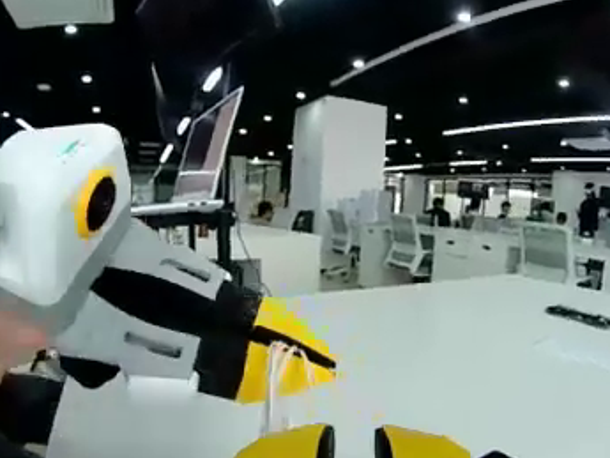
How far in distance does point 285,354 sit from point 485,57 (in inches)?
167.30

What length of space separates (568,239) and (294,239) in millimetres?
1766

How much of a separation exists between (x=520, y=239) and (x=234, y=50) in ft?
7.639

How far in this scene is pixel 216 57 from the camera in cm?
81.7

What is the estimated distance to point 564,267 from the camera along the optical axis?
1.955m

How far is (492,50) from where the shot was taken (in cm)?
323.8

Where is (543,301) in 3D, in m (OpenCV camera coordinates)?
(0.524, 0.152, 0.693)

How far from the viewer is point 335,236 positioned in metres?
4.668

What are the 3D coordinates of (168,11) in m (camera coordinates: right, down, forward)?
(-0.384, -0.592, 0.845)

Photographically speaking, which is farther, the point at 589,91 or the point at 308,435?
the point at 589,91

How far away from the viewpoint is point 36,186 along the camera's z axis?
0.104 m

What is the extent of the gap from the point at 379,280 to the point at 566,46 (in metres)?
3.161

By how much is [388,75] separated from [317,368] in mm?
4728

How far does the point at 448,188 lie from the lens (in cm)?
498.0

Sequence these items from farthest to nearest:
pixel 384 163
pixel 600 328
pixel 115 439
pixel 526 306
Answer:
pixel 384 163 > pixel 526 306 > pixel 600 328 > pixel 115 439

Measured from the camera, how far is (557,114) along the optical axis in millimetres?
4048

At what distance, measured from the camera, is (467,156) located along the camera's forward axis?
16.476 ft

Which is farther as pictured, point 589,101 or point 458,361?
point 589,101

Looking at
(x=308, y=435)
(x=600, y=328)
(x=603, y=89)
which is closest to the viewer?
(x=308, y=435)

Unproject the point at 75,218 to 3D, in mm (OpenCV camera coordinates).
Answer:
(-86, -6, 120)

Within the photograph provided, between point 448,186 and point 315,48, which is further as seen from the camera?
point 448,186

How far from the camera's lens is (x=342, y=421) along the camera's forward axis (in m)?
0.289

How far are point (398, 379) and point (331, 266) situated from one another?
4.333 metres
